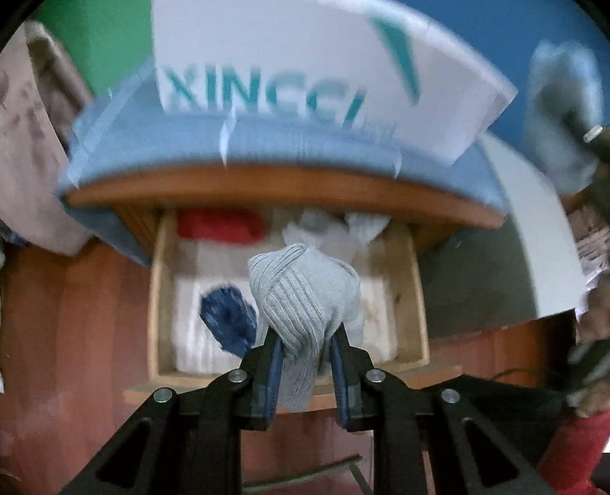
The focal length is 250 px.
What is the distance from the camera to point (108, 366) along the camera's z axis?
43.9 centimetres

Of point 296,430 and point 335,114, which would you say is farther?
point 296,430

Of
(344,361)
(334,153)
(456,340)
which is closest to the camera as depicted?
(344,361)

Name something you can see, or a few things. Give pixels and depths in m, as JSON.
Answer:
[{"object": "blue checked cloth", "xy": [269, 148], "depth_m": 0.157}, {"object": "open wooden drawer", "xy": [157, 314], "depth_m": 0.244}, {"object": "white box", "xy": [309, 71], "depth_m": 0.156}]

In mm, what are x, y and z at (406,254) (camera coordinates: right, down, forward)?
(163, 9, 380)

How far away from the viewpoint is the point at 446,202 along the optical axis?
0.691ft

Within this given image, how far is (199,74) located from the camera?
5.98 inches

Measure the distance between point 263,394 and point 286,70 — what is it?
201 millimetres

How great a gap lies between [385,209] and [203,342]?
11.16 inches

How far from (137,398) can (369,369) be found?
0.214 m

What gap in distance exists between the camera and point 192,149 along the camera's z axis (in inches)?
5.72

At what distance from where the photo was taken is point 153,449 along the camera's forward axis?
1.49 inches

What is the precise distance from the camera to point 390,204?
204mm

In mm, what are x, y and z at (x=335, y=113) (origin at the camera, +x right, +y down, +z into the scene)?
(26, -116, 193)

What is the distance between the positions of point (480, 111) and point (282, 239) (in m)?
0.319

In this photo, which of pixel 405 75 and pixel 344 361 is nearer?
pixel 344 361

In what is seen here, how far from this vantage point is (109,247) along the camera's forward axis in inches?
21.95

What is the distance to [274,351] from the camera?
92mm
